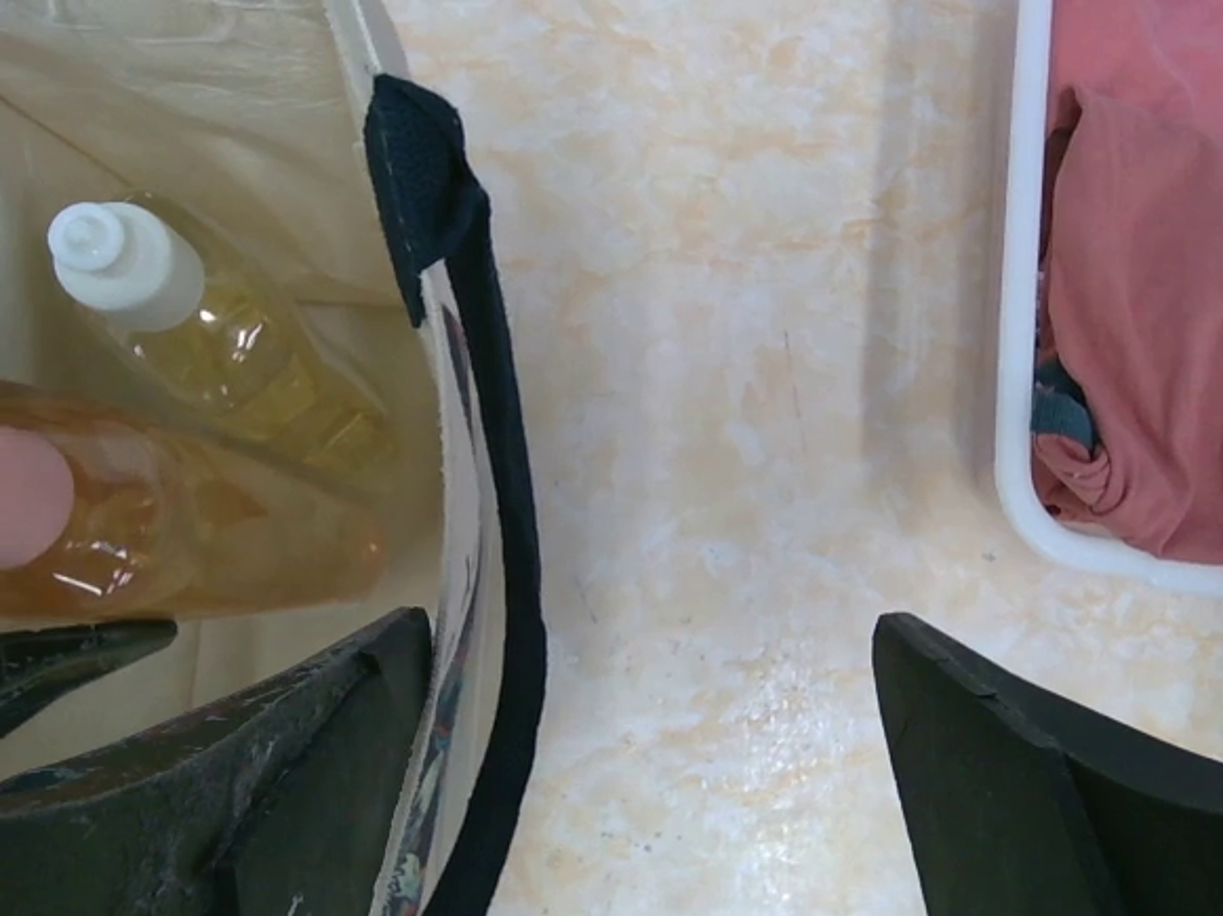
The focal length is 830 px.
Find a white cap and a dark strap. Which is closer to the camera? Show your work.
White cap: pixel (123, 264), depth ≈ 20.9 cm
Dark strap: pixel (432, 198), depth ≈ 15.1 cm
Depths: 15.1 < 20.9
Closer to the camera: dark strap
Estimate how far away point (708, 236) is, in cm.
42.1
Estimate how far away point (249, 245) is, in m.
0.316
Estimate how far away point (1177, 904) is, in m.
0.064
